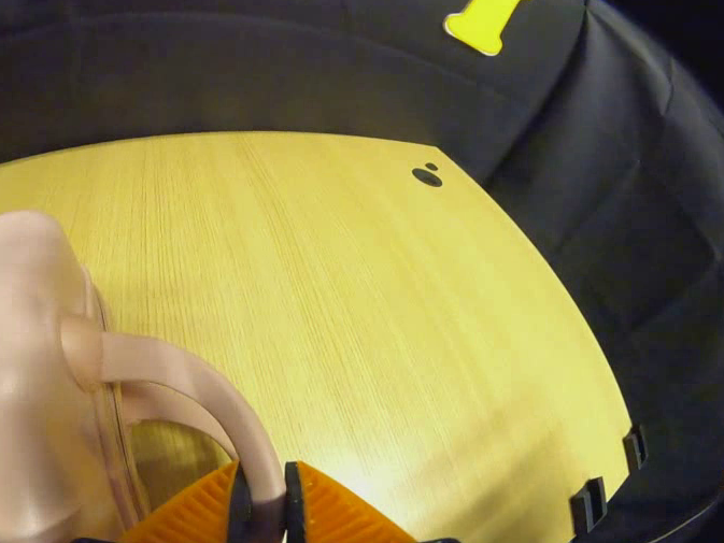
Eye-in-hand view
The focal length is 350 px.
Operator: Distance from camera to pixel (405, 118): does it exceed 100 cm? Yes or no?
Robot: No.
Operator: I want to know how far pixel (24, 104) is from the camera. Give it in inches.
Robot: 8.4 in.
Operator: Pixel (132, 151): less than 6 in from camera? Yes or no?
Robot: No.
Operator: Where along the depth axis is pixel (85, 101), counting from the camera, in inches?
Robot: 10.8 in.
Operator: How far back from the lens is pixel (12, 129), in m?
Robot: 0.230 m.
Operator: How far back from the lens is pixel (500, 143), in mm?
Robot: 737 mm.
